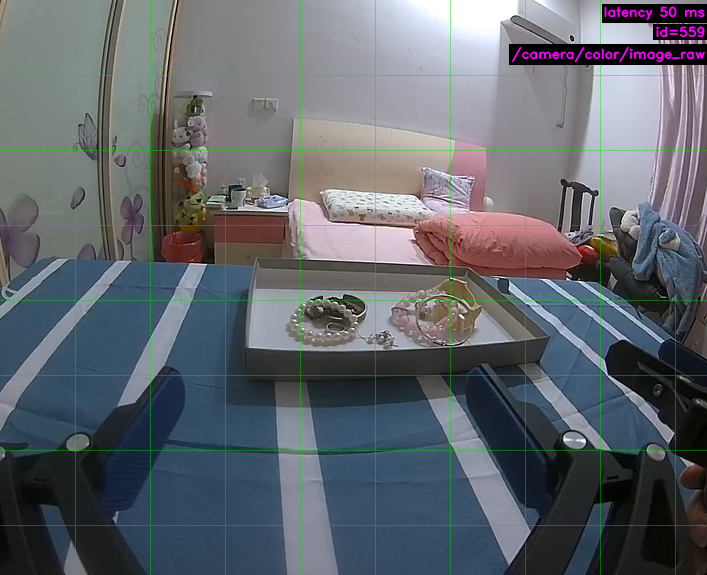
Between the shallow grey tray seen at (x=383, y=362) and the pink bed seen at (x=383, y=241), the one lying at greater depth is the pink bed.
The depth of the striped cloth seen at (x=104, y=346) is 0.27 m.
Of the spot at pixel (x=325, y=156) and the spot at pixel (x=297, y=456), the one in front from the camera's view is the spot at pixel (x=297, y=456).
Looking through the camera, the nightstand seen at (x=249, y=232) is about 1.98 m away.
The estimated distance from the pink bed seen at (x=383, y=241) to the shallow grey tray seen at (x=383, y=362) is 1.45 m.
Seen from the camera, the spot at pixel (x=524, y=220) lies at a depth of 1.49 m.
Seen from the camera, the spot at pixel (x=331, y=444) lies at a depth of 0.23 m.
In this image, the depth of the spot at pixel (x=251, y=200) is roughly 2.03 m.
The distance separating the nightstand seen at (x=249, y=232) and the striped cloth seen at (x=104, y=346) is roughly 1.79 m.
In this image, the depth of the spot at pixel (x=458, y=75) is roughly 2.15 m.
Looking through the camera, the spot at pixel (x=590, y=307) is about 0.53 m away.
